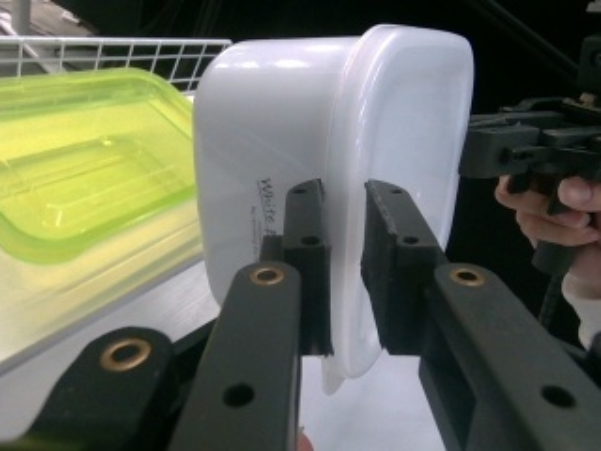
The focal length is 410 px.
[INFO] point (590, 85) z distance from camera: 0.23 m
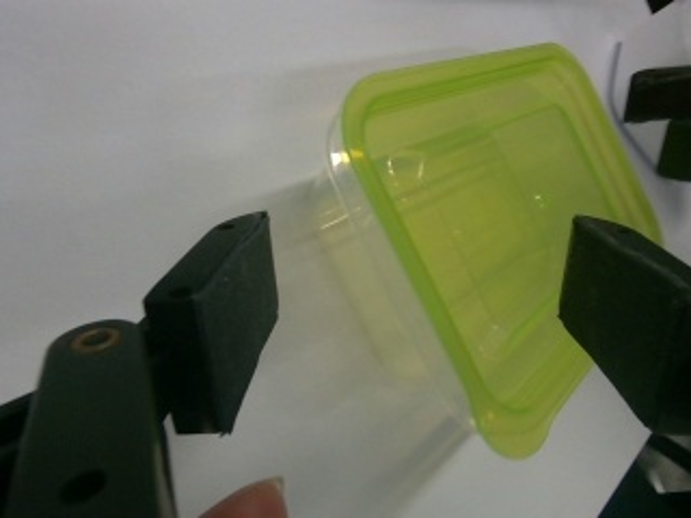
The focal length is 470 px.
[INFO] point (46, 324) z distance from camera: 0.12 m
